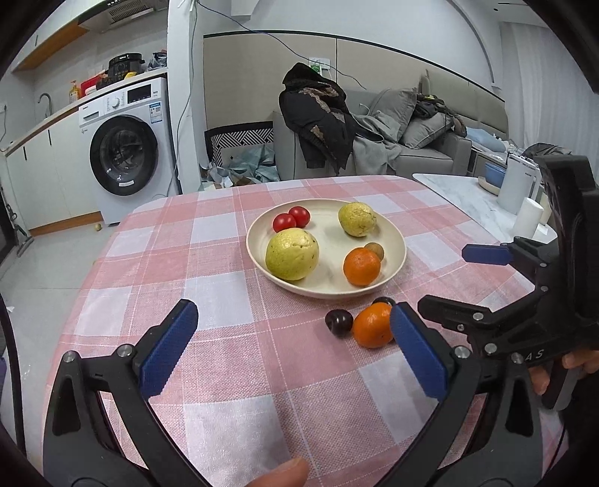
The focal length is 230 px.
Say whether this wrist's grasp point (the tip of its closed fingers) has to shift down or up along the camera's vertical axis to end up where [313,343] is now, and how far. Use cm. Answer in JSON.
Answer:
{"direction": "down", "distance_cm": 7.2}

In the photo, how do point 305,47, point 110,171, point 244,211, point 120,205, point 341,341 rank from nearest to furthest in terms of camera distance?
1. point 341,341
2. point 244,211
3. point 110,171
4. point 120,205
5. point 305,47

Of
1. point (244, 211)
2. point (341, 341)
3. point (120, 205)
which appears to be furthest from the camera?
point (120, 205)

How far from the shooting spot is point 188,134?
1244 millimetres

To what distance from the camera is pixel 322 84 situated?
1.294m

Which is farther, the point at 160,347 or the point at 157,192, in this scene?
the point at 157,192

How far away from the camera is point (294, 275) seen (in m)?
0.258

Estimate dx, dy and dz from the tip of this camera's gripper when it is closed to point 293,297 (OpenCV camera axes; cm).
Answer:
(0.0, 3.8, 13.3)

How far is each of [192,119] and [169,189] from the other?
47.0 cm

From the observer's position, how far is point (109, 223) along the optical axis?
1.268 m

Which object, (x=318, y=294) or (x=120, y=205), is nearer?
(x=318, y=294)

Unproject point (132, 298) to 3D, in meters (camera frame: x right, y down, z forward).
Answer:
(-0.213, 0.083, 0.241)

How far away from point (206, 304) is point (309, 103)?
128.4 centimetres

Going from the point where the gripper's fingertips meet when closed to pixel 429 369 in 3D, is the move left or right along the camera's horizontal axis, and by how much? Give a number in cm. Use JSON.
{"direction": "right", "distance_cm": 5.1}

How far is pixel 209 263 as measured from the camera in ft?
1.020

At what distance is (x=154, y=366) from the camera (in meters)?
0.066

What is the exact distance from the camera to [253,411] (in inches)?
5.87

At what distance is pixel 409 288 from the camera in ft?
0.845

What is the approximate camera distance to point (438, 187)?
86.7cm

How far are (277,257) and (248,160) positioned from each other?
177.6 cm

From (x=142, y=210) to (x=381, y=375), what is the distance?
54.6 cm

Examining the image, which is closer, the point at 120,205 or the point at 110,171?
the point at 110,171

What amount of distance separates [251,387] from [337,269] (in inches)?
7.19

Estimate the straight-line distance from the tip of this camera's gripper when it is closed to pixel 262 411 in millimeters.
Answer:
116

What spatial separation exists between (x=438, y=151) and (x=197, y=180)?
1.917 meters

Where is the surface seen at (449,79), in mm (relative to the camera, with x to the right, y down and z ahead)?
(1889, -1890, 1820)

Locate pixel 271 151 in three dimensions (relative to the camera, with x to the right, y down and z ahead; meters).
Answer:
(-0.188, -0.722, 1.876)
